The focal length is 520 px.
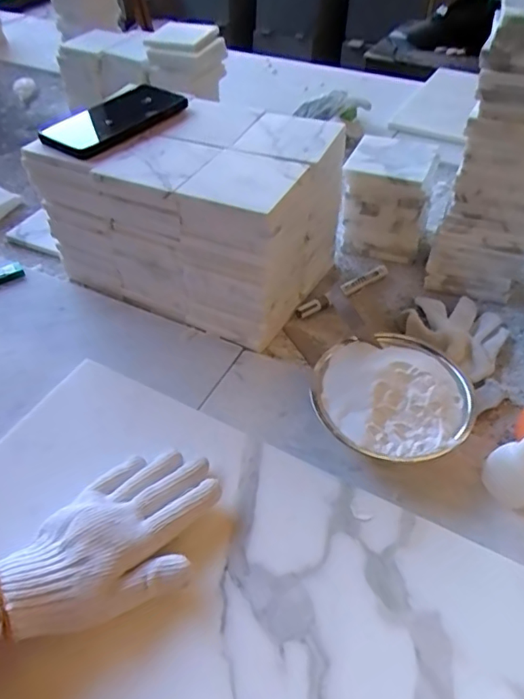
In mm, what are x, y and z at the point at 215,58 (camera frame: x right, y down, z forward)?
(-84, -523, 932)

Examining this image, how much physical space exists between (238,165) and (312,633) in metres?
0.43

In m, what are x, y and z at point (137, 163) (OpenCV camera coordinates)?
(-0.131, -0.194, 0.542)

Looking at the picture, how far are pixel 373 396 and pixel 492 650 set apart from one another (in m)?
0.21

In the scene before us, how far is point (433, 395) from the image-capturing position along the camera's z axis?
48.1 cm

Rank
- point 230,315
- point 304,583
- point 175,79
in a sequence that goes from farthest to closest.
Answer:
point 175,79, point 230,315, point 304,583

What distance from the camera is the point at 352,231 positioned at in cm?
70.2

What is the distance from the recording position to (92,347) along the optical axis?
0.62m

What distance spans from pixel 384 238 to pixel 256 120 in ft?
0.74

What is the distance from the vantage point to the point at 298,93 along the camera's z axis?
1060 millimetres

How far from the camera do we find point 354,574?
40.7cm

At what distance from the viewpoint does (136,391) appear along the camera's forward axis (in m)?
0.55

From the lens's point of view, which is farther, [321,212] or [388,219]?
[388,219]

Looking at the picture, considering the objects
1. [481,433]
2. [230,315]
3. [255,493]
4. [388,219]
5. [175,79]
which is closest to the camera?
[255,493]

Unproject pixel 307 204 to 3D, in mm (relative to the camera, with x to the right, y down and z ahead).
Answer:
(49, -156, 558)

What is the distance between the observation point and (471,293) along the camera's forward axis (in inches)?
25.76

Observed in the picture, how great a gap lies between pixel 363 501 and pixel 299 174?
0.32m

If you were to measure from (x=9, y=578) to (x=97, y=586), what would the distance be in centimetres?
6.1

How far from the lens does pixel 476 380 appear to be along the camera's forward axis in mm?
555

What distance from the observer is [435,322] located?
59.5 centimetres

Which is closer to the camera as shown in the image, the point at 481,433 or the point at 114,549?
the point at 114,549

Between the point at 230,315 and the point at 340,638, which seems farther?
the point at 230,315

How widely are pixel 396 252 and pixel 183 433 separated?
0.39m
